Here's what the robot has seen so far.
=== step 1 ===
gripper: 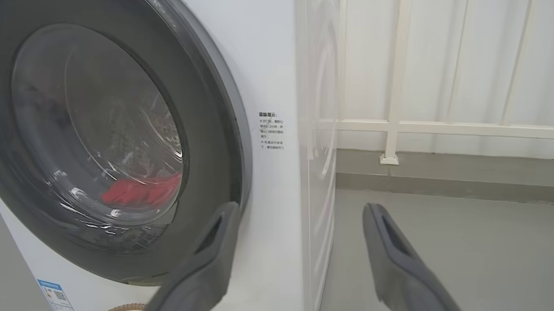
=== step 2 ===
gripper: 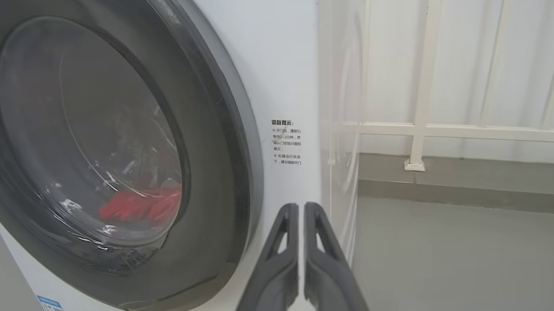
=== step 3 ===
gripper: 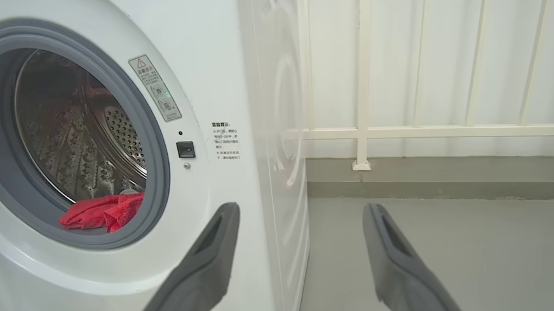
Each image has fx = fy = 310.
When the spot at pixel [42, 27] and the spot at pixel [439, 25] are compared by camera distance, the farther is the spot at pixel [439, 25].
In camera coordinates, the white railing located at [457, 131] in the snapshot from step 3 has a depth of 1066 millimeters.
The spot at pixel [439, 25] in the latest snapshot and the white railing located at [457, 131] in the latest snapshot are 369 millimeters apart.
